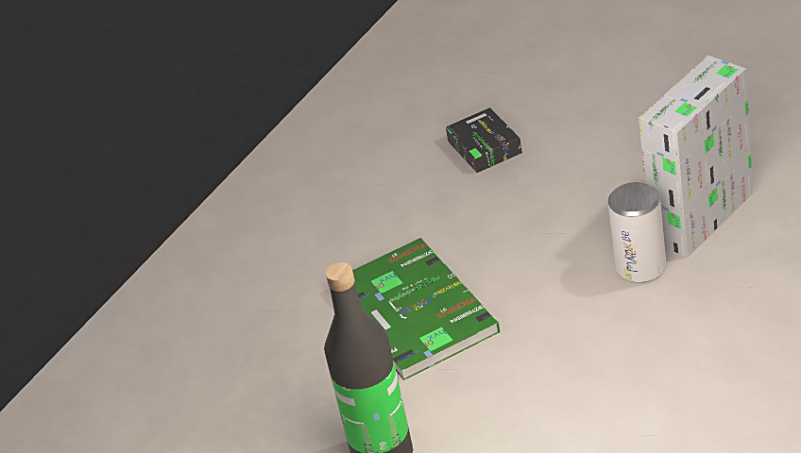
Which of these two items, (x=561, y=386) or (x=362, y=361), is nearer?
(x=362, y=361)

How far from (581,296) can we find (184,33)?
2.308 m

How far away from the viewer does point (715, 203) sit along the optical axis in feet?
8.484

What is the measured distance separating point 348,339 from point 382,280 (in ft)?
1.228

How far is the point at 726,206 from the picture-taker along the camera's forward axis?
8.571 ft

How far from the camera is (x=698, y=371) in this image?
242.3cm

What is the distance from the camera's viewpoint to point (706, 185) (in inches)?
100.37

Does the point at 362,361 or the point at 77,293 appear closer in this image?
the point at 362,361

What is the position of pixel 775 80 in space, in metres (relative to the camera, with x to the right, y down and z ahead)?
(0.540, -0.210, 2.834)

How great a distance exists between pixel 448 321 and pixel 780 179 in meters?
0.508

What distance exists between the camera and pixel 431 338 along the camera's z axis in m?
2.516

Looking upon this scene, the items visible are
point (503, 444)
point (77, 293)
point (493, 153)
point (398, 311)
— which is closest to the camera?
point (503, 444)

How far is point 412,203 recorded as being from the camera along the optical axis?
275.4 cm

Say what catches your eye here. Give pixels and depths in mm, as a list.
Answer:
- book (421,308): 2561 mm

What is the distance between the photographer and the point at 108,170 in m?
4.311

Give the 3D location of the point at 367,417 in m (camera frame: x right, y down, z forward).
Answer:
(-0.038, 0.224, 2.308)

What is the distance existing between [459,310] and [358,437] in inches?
11.17

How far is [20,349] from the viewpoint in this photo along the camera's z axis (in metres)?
3.910
